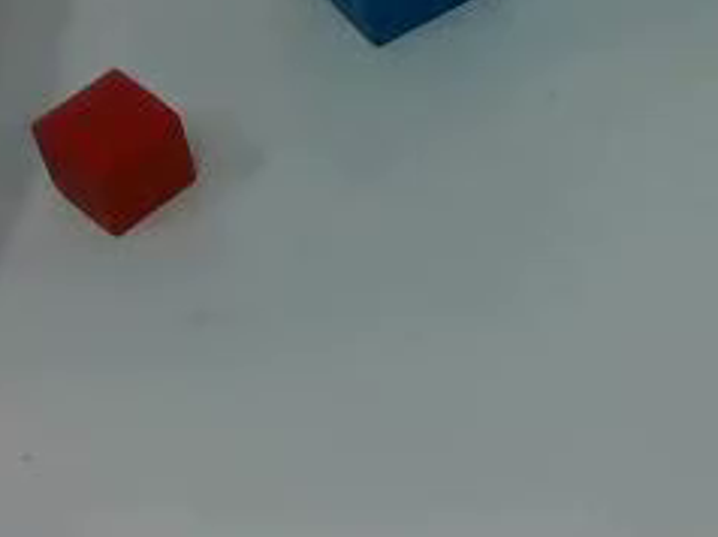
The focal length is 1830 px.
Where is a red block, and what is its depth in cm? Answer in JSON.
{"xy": [116, 149], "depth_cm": 49.7}
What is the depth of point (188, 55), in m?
0.558
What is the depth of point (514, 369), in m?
0.478
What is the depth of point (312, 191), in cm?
52.1
